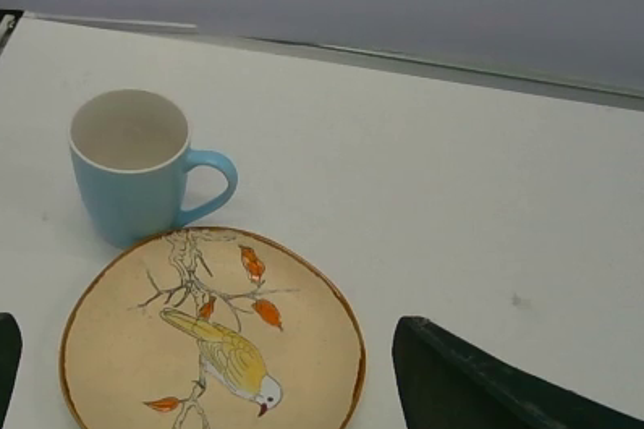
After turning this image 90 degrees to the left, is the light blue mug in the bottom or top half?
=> Bottom
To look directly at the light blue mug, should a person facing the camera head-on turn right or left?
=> Right
